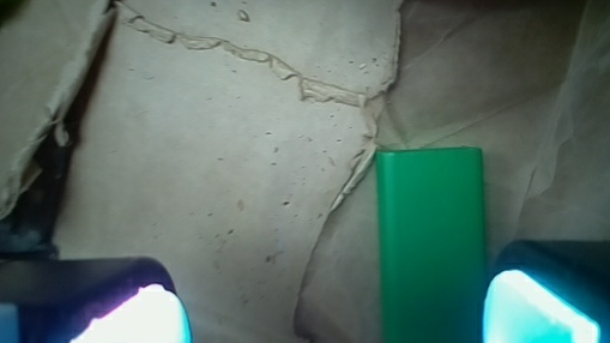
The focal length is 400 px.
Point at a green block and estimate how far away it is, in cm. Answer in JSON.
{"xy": [430, 188], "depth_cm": 11.3}
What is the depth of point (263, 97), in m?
0.14
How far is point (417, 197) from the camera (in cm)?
11.3
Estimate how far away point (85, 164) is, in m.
0.15
